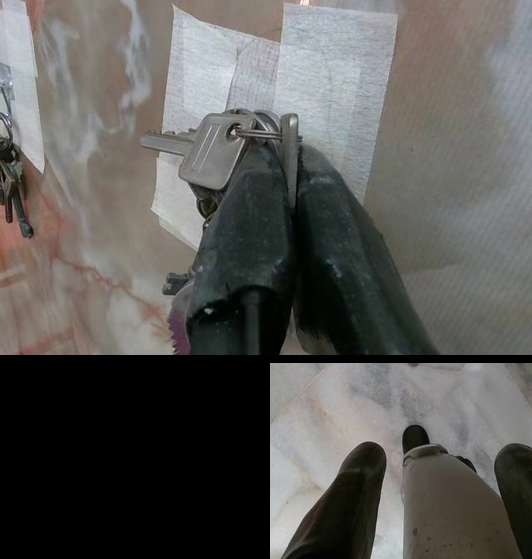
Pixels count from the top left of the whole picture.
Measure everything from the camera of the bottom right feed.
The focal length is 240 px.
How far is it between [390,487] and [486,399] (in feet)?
1.11

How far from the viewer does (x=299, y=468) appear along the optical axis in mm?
640

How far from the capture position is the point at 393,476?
635mm

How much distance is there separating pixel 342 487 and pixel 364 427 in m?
0.56

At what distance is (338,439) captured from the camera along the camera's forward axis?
2.051 ft

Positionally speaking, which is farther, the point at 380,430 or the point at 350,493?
the point at 380,430

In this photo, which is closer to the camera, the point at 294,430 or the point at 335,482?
the point at 335,482

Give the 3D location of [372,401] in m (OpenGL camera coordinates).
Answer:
(-0.072, 0.151, -0.607)

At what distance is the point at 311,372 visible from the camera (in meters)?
0.60

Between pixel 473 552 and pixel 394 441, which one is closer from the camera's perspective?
pixel 473 552

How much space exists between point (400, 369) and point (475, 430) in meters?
0.25

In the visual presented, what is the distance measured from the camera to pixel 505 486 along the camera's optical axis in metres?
0.09

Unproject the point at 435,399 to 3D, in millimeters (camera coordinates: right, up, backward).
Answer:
(89, 158, -601)

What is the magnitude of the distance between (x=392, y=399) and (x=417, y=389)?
66 mm

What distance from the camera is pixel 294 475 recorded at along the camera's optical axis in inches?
25.34

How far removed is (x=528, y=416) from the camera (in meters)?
0.60

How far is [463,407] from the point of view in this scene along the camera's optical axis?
0.60 m
